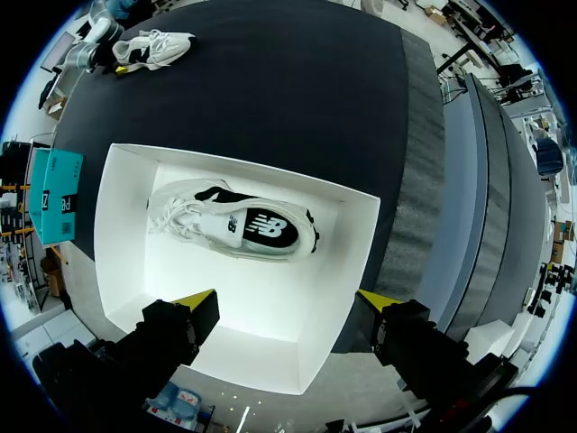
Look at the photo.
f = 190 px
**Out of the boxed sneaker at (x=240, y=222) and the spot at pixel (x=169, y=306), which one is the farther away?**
boxed sneaker at (x=240, y=222)

